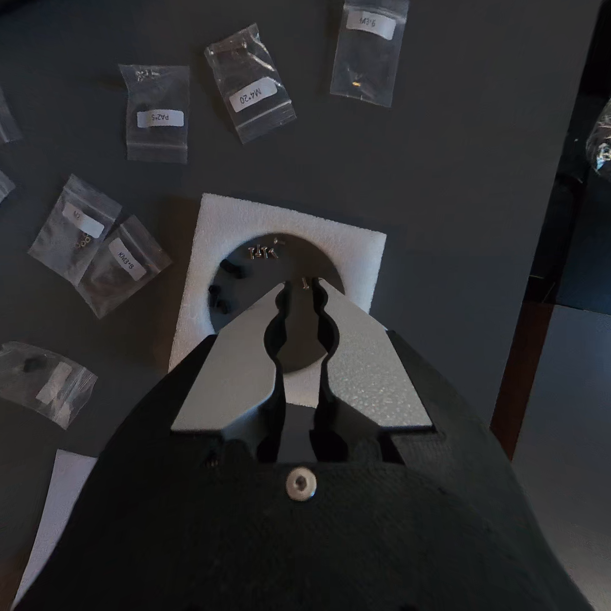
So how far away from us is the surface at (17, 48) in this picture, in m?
Approx. 0.164 meters.
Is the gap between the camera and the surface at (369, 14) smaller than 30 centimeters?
Yep.
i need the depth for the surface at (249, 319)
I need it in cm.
Approx. 10.3 centimeters.
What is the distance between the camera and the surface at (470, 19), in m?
Approx. 0.162 meters.
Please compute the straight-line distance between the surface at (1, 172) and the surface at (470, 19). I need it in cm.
Approx. 31.7 centimeters.
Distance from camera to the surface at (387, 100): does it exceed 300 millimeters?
Nope.
